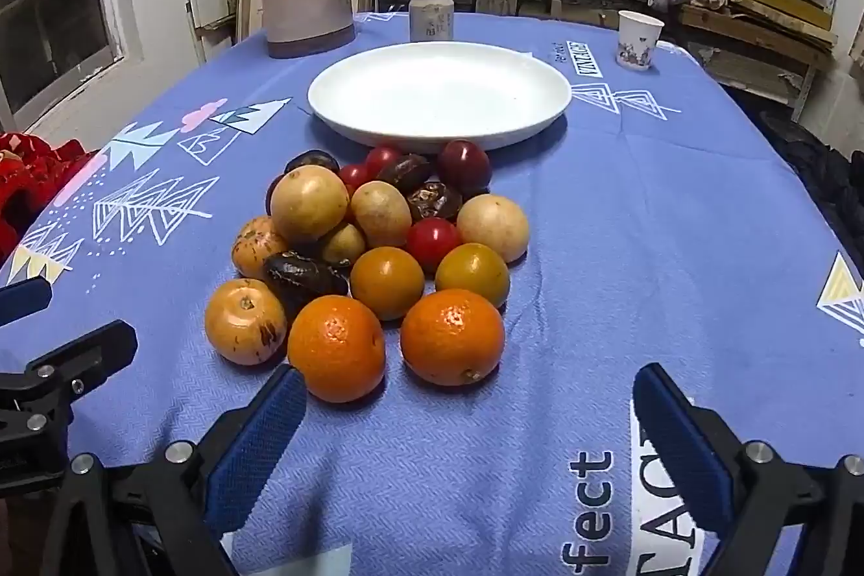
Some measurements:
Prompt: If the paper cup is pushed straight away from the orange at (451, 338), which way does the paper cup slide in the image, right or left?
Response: Right.

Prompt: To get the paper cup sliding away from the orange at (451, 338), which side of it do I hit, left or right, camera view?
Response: Left.

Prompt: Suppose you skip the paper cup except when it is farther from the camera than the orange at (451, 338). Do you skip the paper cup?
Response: No.

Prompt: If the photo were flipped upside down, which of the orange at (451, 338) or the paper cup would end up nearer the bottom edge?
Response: The paper cup.

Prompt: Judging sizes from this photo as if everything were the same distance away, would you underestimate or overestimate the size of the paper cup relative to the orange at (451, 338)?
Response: Underestimate.

